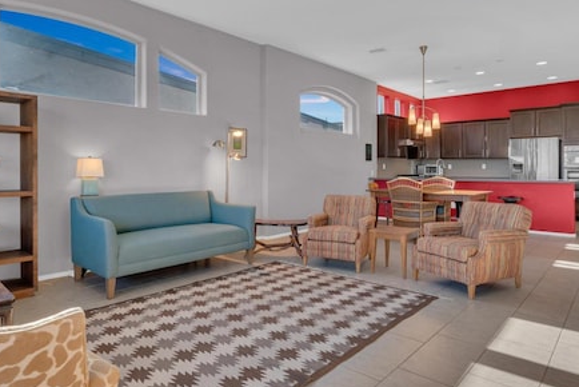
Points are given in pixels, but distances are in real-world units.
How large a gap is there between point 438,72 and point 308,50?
3032 millimetres

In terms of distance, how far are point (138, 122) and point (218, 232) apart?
5.52ft

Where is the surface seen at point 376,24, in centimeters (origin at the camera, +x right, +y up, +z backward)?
(118, 230, -515)

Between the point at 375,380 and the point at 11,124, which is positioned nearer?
the point at 375,380

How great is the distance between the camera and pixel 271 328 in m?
2.85

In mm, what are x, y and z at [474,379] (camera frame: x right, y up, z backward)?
(1013, -1020, -2263)

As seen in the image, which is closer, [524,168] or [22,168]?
[22,168]

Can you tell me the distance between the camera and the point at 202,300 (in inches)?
133

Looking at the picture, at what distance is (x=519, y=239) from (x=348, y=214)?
5.83ft

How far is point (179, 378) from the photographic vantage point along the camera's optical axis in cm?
218

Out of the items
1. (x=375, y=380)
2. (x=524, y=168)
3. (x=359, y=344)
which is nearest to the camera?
(x=375, y=380)

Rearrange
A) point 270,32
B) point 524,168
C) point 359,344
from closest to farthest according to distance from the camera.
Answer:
1. point 359,344
2. point 270,32
3. point 524,168

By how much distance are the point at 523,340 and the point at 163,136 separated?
417cm

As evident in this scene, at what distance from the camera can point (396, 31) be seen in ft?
17.7

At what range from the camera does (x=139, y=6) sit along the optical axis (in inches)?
176

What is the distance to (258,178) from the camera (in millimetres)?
6153

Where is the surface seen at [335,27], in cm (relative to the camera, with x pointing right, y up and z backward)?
(63, 232, -525)

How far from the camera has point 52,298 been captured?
3.36 metres

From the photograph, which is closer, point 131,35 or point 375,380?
point 375,380

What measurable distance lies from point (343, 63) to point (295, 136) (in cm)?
178

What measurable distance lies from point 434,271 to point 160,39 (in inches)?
164

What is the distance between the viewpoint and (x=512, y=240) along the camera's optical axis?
378 centimetres

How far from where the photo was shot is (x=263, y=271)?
4366 mm
